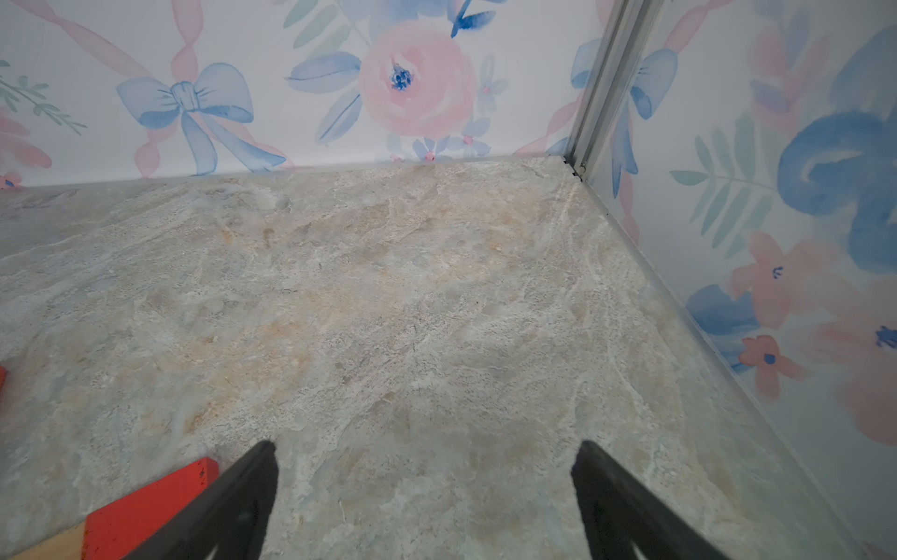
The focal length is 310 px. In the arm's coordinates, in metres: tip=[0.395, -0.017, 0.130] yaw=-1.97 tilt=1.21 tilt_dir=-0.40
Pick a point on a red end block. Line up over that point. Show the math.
Red end block: pixel (145, 508)
Going straight down, the gripper lands at: (428, 523)
Offset right in the image ≈ -0.159 m
Offset up in the image ≈ 0.002 m
Image right, in the arm's axes = (cos(yaw), sin(yaw)) = (cos(-1.97), sin(-1.97)) = (-0.389, -0.921)
Image up, in the arm's axes = (-sin(yaw), cos(yaw)) = (0.921, -0.389)
Move = offset right * image right + offset up * image up = -0.159 * (-0.389, -0.921) + 0.002 * (0.921, -0.389) = (0.064, 0.146) m
New position = tip + move = (0.395, -0.017) + (0.064, 0.146) = (0.459, 0.129) m
Length of the move = sqrt(0.064^2 + 0.146^2) = 0.159 m
Lined up before the move (within 0.02 m)? 0.159 >= 0.02, so no
